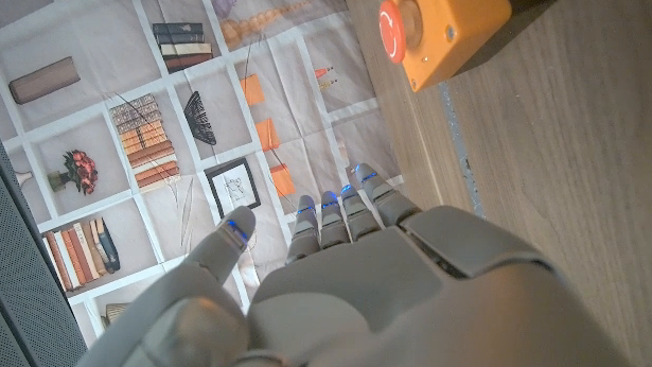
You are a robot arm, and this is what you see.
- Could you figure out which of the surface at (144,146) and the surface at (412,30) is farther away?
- The surface at (144,146)
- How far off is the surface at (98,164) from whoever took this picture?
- Approximately 21.0 inches
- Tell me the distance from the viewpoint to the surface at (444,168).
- Approximately 13.2 inches
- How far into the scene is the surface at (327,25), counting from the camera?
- Approximately 20.1 inches
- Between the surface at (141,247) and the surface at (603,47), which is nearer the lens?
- The surface at (603,47)
